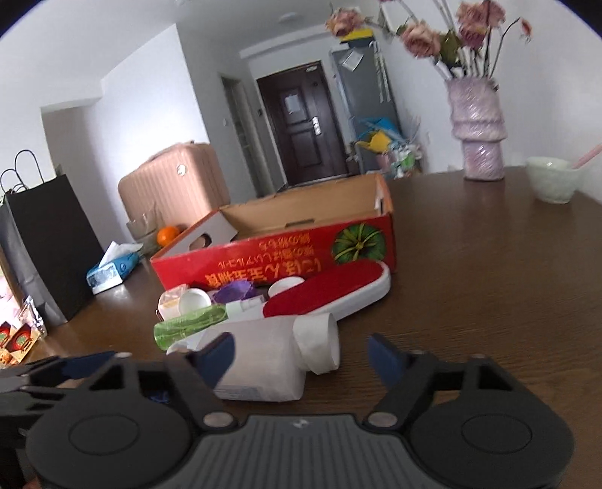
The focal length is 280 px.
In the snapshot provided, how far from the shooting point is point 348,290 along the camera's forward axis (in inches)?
9.69

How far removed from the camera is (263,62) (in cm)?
380.0

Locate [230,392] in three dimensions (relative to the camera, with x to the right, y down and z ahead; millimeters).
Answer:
(-53, 88, 187)

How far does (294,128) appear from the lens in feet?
14.457

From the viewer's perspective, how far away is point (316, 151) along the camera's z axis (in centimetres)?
454.9

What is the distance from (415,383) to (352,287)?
178 millimetres

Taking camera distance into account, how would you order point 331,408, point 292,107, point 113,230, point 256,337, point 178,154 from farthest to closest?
1. point 292,107
2. point 113,230
3. point 178,154
4. point 256,337
5. point 331,408

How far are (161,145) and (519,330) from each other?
11.127 feet

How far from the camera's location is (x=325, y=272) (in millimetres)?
282

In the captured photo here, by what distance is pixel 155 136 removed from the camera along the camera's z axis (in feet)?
8.548

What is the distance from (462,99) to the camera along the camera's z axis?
1.430ft

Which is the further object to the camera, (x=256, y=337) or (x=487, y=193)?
(x=487, y=193)

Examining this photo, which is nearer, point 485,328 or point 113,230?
point 485,328

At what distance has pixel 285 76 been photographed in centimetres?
392.4

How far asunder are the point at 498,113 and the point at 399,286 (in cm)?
49.2

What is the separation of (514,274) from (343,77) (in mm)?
3069

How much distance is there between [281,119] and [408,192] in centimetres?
458.0

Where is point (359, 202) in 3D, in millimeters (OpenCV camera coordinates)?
(103, -124, 488)

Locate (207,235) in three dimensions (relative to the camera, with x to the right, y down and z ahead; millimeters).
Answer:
(-173, -65, 485)

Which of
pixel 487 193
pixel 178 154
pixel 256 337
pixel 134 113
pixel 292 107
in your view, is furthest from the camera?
pixel 292 107

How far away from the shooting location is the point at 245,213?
549mm

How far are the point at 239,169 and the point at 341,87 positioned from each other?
63.29 inches

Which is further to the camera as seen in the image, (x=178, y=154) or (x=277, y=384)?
(x=178, y=154)
